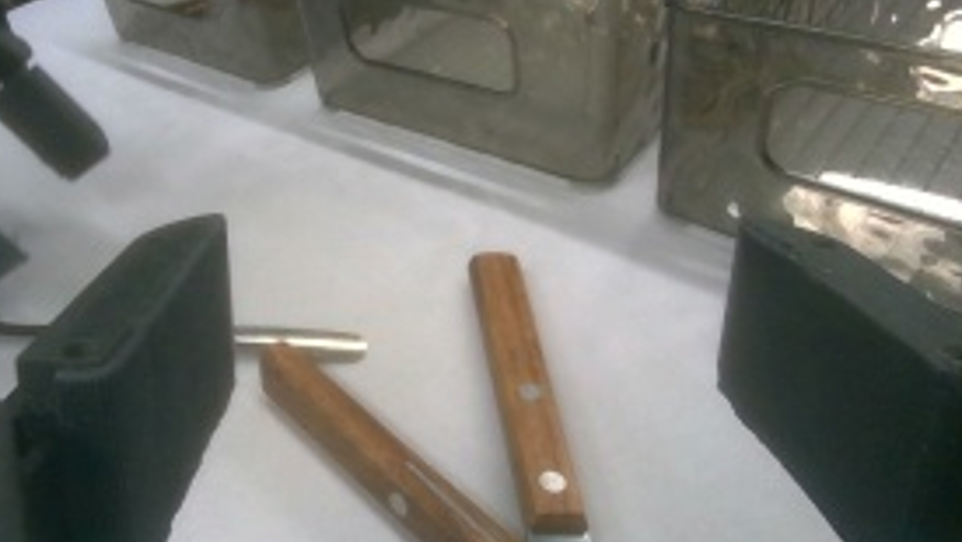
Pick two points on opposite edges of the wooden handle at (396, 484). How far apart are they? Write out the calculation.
Actual span ≈ 1.4 cm
Opposite edges: (382, 500), (421, 460)
Apparent span = √((421 − 382)² + (500 − 460)²) = 56 px
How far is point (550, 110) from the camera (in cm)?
26.9
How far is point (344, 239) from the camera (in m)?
0.277
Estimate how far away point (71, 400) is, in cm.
6.4
